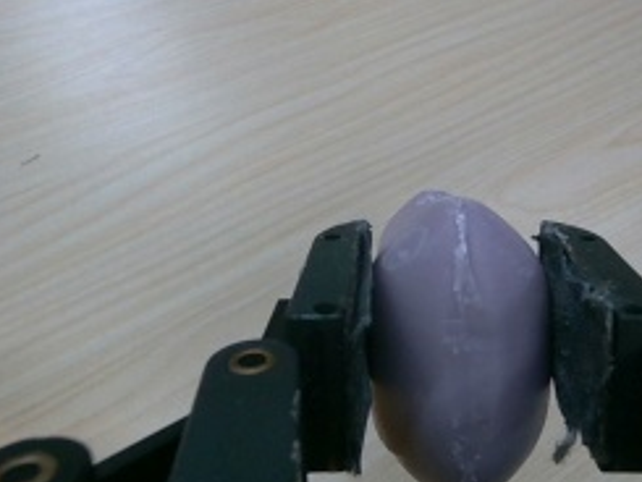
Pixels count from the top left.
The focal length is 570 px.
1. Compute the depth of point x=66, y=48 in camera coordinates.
34.1 cm
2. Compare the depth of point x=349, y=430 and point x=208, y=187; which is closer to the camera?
point x=349, y=430
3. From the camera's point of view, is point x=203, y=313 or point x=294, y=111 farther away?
point x=294, y=111
